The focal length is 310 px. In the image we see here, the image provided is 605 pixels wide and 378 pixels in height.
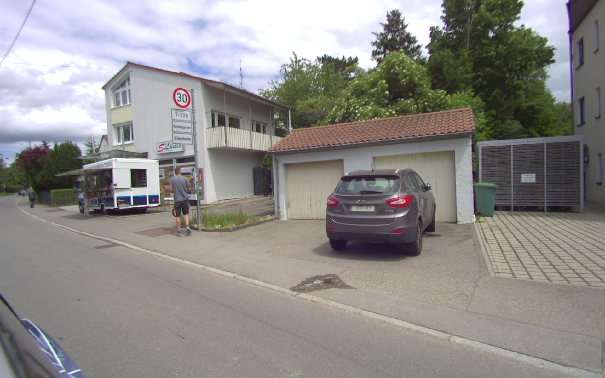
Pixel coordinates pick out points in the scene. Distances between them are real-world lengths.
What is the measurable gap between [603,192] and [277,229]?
1424cm

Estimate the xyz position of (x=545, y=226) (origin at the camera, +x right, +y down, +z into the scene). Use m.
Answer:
(6.54, 0.98, 8.30)

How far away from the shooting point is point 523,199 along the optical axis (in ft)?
36.2

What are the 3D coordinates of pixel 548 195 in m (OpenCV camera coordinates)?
(8.56, 0.24, 10.72)

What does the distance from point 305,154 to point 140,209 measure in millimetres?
10787

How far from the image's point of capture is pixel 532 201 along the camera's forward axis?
10.9 meters

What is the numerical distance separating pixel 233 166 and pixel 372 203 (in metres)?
17.4

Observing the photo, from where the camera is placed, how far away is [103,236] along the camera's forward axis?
10172mm

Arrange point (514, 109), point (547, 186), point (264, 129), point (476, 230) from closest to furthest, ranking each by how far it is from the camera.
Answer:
point (476, 230)
point (547, 186)
point (514, 109)
point (264, 129)

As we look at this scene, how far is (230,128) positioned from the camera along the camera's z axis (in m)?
19.6

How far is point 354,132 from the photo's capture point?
36.1 feet

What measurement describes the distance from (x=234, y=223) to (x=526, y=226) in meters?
8.25

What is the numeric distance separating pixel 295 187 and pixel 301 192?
27 cm

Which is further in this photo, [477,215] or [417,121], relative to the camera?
[417,121]

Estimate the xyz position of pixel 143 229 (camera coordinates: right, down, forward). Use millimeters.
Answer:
(-5412, 1423, 11040)

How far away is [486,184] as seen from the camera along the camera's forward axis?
397 inches

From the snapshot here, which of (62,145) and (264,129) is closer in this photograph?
(264,129)

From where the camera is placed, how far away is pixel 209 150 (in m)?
19.9

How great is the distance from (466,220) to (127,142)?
2319cm

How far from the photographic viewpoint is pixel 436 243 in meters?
6.86

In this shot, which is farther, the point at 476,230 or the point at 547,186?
the point at 547,186

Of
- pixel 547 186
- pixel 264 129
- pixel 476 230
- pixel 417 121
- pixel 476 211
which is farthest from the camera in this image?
pixel 264 129

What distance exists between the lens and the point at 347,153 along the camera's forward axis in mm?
10363
